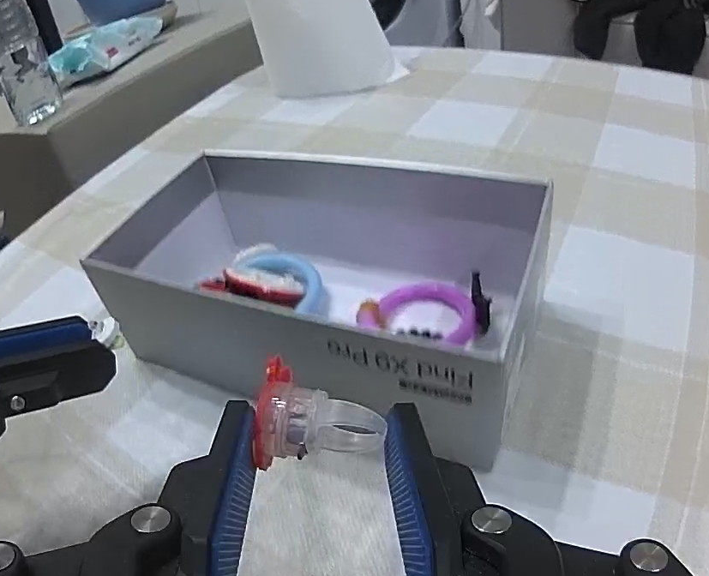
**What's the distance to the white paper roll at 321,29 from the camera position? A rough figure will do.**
0.44 metres, roughly.

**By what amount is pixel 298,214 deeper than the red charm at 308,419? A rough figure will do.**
0.15 metres behind.

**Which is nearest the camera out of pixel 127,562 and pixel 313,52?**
Pixel 127,562 is the nearer one.

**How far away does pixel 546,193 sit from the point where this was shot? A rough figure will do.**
Estimated at 0.19 metres.

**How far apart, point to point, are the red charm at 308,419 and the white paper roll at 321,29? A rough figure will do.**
About 0.42 metres.

